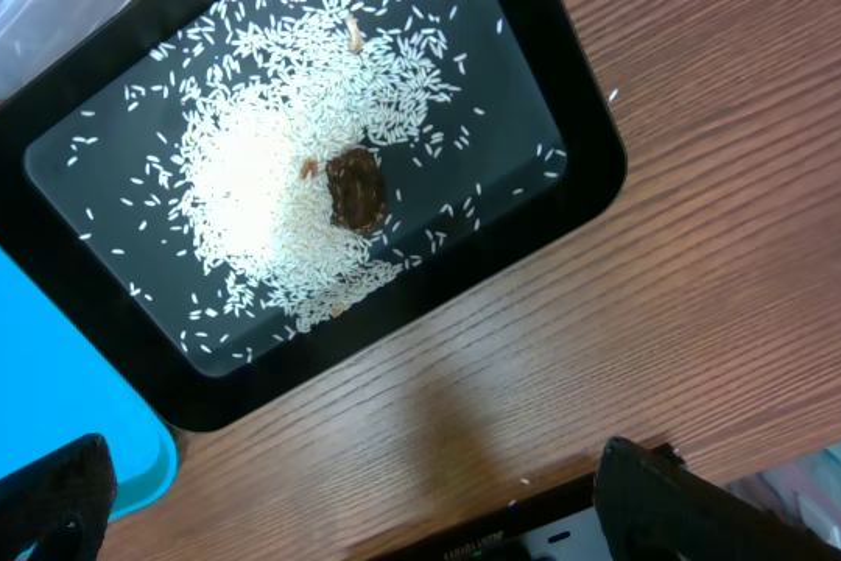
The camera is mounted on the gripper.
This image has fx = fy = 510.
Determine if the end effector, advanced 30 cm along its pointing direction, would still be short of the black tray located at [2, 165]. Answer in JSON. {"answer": false}
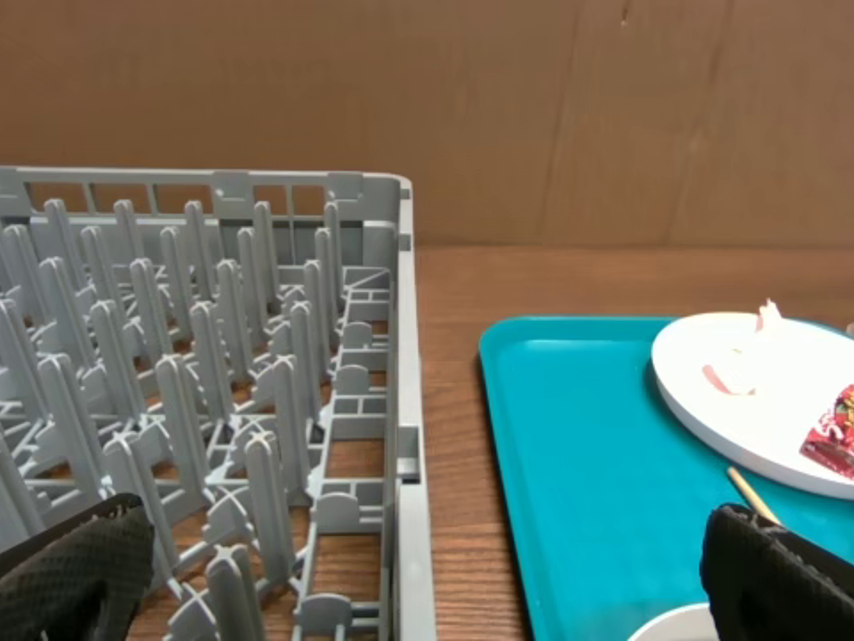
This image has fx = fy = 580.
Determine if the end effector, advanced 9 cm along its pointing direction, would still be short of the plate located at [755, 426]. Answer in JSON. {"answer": true}
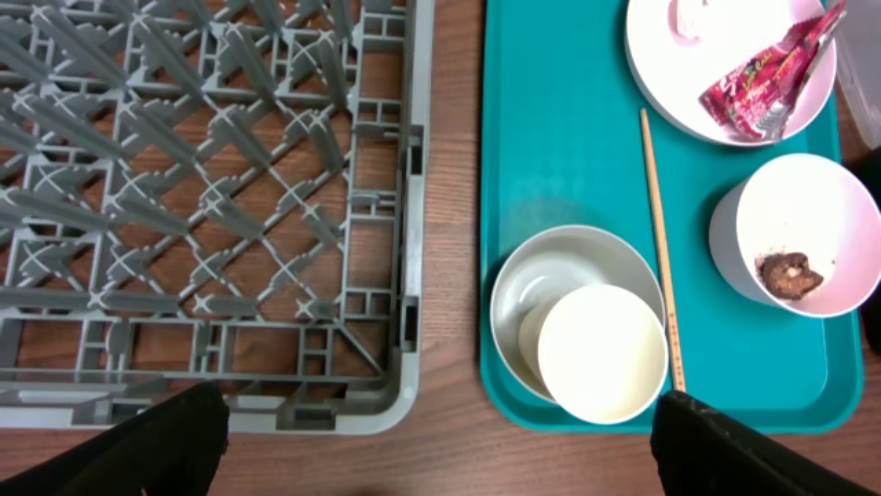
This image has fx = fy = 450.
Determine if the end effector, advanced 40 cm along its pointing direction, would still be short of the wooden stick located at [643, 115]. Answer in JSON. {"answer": false}
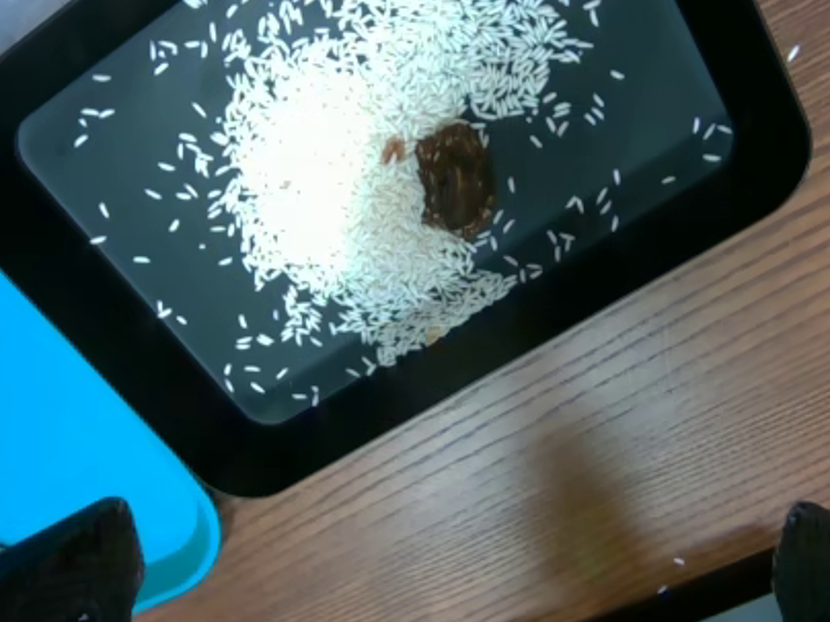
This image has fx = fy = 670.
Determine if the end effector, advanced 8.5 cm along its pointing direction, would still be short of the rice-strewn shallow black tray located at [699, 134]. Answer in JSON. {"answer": true}
